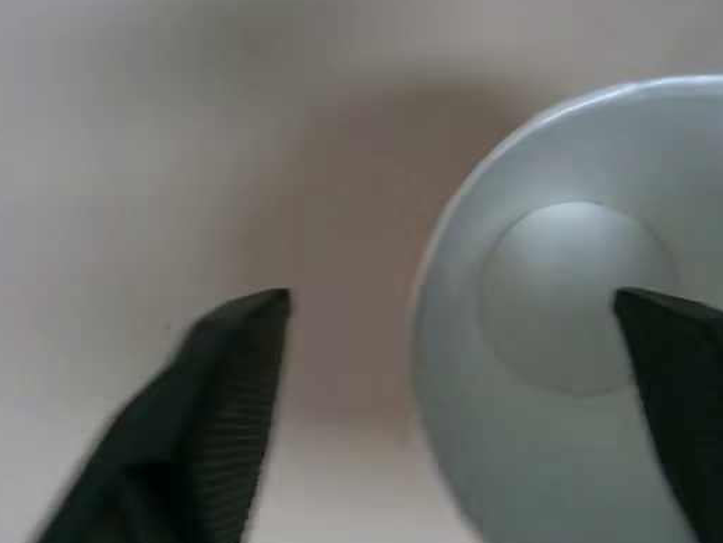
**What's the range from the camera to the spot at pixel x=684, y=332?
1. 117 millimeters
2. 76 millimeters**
2. 76 millimeters

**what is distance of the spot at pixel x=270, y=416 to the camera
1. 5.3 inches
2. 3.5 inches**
2. 3.5 inches

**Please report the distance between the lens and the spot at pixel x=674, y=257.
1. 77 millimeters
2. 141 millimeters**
2. 141 millimeters

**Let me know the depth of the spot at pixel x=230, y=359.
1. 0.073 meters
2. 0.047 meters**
1. 0.073 meters

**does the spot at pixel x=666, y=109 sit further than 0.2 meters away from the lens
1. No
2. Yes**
1. No

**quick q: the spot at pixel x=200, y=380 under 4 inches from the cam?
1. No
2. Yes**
2. Yes

